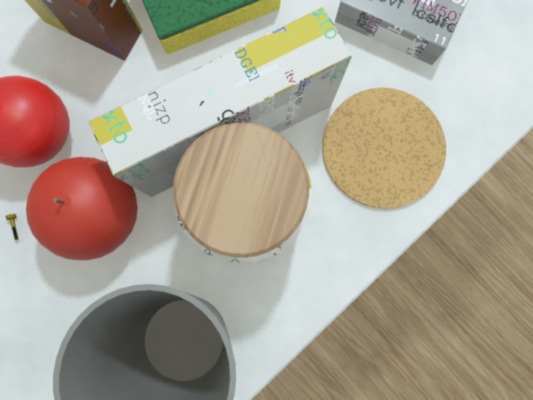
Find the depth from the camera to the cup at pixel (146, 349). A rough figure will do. 32 centimetres
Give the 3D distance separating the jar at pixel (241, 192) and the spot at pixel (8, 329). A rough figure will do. 22 centimetres
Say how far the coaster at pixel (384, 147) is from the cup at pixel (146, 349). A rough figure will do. 23 centimetres
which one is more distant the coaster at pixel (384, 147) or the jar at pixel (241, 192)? The coaster
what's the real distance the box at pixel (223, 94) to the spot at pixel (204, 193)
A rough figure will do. 6 centimetres
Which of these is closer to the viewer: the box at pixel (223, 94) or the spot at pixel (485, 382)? The box at pixel (223, 94)
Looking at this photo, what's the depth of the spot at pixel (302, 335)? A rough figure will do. 33 centimetres
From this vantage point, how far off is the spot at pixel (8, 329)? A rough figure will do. 33 centimetres
